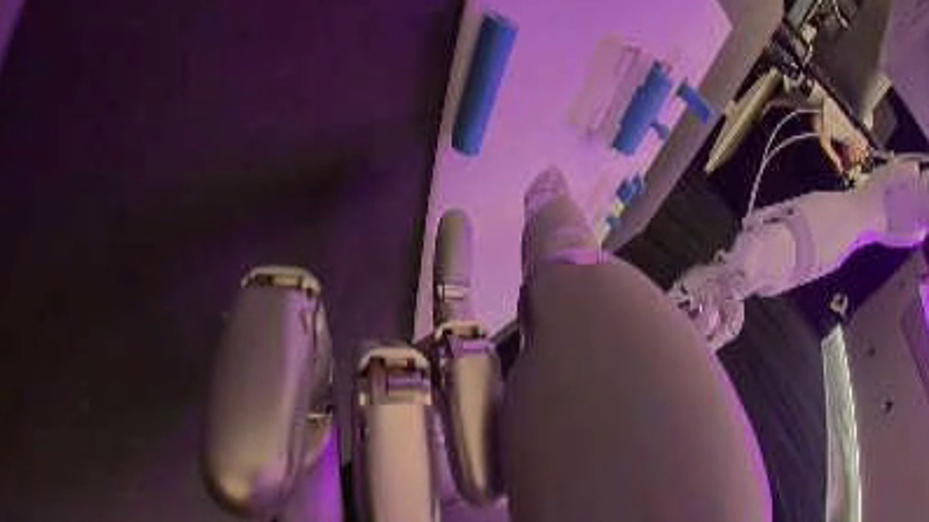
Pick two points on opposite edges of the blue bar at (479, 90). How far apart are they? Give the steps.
True size ≈ 4.9 cm
Opposite edges: (461, 152), (502, 17)
Size in pixels = √((502 - 461)² + (152 - 17)²) = 141 px
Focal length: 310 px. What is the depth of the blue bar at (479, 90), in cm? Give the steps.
Depth = focal length × true size / size in pixels = 310 × 4.9 / 141 = 10.8 cm
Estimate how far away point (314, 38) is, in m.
0.073
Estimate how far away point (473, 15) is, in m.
0.105
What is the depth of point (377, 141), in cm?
11.9
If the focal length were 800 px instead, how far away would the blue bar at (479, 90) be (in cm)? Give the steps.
Depth = focal length × true size / size in pixels = 800 × 4.9 / 141 = 27.8 cm
